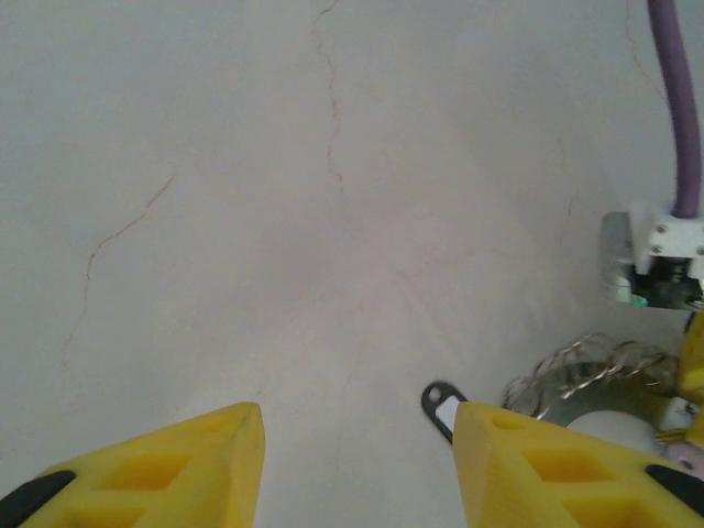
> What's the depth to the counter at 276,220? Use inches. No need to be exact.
11 in
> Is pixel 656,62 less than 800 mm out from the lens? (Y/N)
Y
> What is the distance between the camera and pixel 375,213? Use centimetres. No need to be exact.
28 cm
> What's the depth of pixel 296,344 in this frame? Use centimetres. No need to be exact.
24 cm
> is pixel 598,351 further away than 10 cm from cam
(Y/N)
Y
